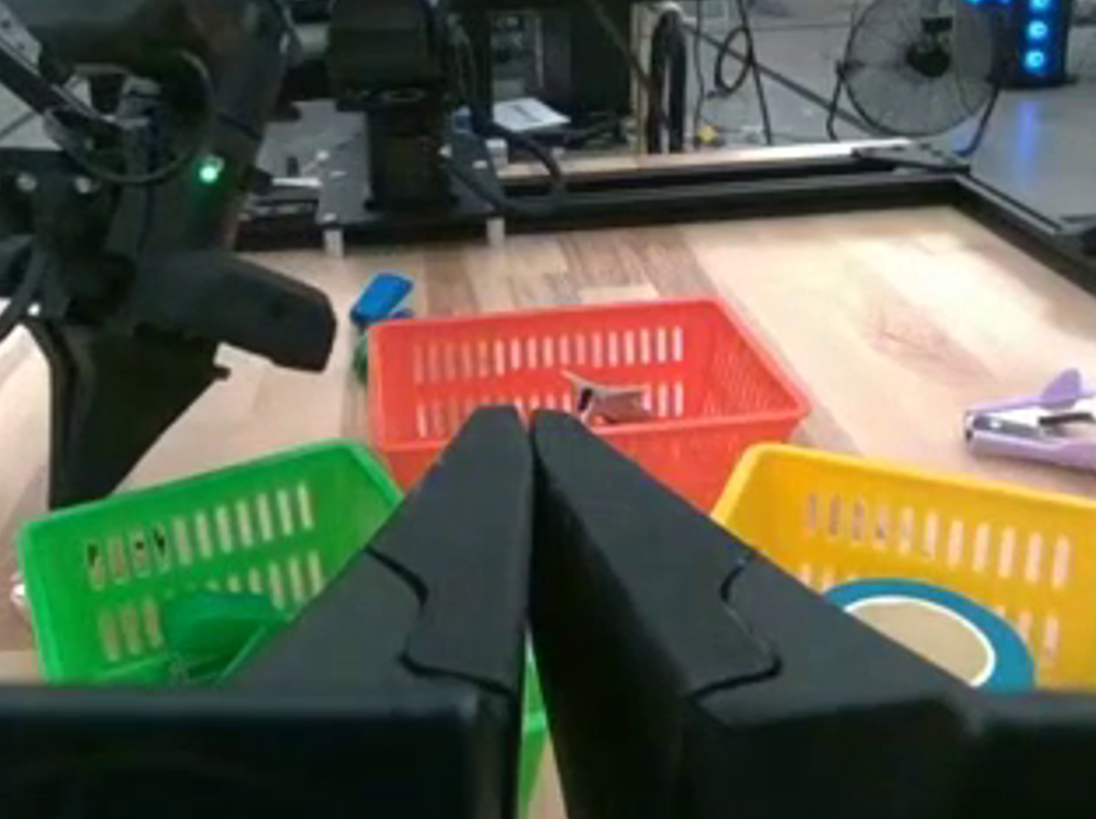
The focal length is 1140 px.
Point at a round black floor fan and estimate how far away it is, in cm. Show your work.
Location: (919, 68)
Opposite edges: (845, 50), (998, 71)
Span in pixels = √((998 − 845)² + (71 − 50)²) = 154 px
Real span ≈ 47.3 cm
Distance from the camera = focal length × real span ÷ span in pixels = 1140 × 47.3 ÷ 154 = 350.1 cm
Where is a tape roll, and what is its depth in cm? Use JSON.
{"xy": [926, 617], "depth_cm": 33.0}
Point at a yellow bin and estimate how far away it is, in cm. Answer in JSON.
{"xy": [1041, 554], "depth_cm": 32.9}
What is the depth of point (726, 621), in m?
0.064
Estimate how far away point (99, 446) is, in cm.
41.1
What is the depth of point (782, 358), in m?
0.559
